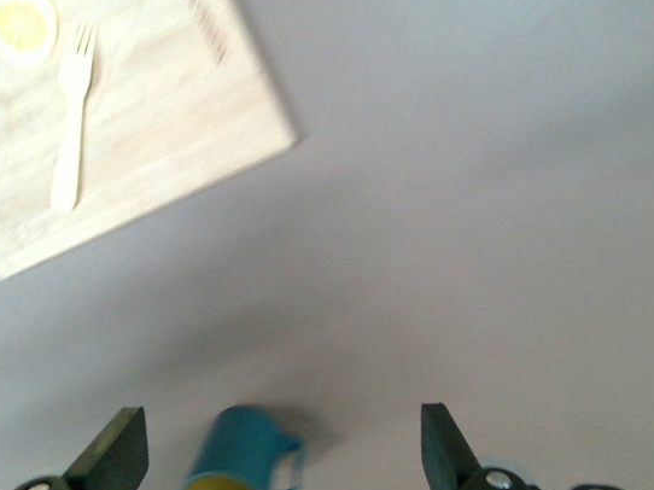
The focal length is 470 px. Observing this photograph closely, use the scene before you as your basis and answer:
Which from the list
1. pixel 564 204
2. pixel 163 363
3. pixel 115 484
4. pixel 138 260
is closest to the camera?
pixel 115 484

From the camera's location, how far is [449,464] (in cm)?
11.6

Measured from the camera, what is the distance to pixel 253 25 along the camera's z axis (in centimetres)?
37.9

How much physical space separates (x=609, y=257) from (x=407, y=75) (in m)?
0.24

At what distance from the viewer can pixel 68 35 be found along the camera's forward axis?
14.60 inches

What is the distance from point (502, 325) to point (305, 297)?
0.19 m

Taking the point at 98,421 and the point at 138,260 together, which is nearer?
the point at 138,260

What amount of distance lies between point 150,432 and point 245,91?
1.245 feet

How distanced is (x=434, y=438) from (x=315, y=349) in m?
0.35

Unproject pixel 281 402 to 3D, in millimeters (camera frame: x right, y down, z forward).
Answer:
(-48, 165, 491)

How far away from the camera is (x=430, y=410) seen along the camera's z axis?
0.467 ft

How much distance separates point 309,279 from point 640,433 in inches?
14.48

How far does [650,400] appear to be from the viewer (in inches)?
18.18

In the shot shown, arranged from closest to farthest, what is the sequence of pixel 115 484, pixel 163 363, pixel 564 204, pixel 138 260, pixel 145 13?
pixel 115 484, pixel 145 13, pixel 564 204, pixel 138 260, pixel 163 363

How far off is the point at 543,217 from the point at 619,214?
2.50 inches

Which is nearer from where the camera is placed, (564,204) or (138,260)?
(564,204)

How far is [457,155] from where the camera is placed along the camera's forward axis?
40.1cm

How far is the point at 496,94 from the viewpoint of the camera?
1.258 ft

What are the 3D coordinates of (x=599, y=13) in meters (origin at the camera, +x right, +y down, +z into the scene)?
(0.210, -0.179, 0.360)

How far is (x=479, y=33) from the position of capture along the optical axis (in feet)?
1.21

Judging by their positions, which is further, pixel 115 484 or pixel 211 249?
pixel 211 249

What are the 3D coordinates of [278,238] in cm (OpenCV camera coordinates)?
(-4.6, -0.6, 43.6)

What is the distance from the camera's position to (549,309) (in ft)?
1.44
